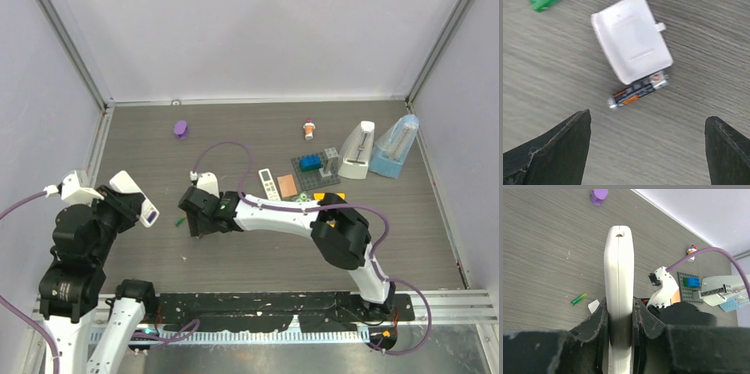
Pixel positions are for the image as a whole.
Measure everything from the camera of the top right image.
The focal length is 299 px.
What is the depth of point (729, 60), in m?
0.183
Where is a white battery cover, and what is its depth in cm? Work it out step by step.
Position in the image: (632, 38)
Opposite edges: (615, 3), (652, 73)
Span in pixels = sqrt((652 - 615)^2 + (73 - 3)^2) = 79 px
Real span: about 4.9 cm
Distance from the camera = focal length * real span / span in pixels = 299 * 4.9 / 79 = 18.5 cm
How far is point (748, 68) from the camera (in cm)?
18.2
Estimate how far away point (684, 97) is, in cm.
19.4
